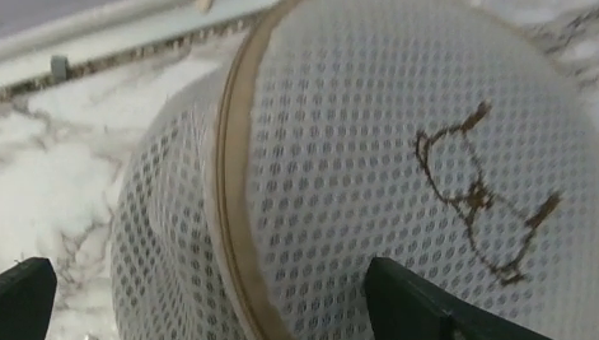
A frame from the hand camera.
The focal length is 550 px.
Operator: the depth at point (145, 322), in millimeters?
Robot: about 162 mm
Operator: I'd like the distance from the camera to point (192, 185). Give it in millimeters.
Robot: about 142 mm
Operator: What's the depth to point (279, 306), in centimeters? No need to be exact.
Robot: about 13 cm
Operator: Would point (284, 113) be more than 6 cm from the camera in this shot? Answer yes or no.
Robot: yes
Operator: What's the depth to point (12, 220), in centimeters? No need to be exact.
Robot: about 27 cm
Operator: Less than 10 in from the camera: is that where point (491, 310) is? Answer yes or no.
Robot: yes
